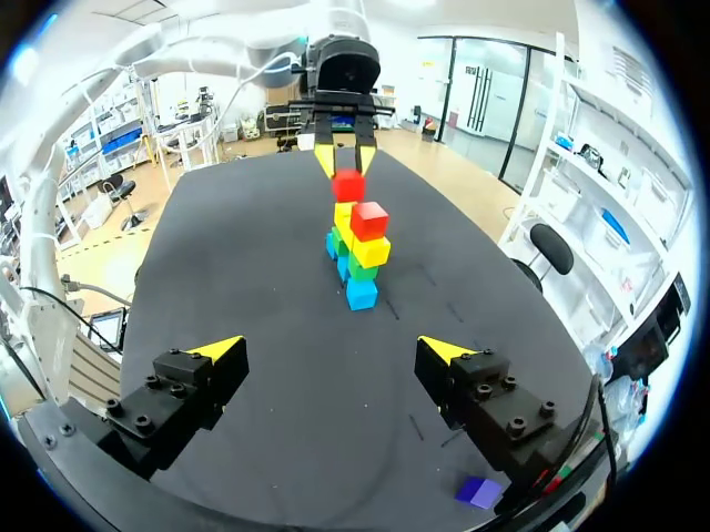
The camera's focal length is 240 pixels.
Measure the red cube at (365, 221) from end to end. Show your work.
Physical span ≈ 3.9 cm
Endpoints: (351, 221), (387, 221)
Span in the image = 387 − 351 = 36 px
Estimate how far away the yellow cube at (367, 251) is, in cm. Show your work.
Physical span ≈ 4.1 cm
Endpoints: (352, 251), (388, 253)
Span in the image = √((388 − 352)² + (253 − 251)²) = 36 px
Distance = focal length × physical span / span in the image = 240 × 4.1 / 36 = 27.3 cm
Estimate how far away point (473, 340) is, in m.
0.260
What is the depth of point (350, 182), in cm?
24.7
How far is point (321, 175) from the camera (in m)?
0.566
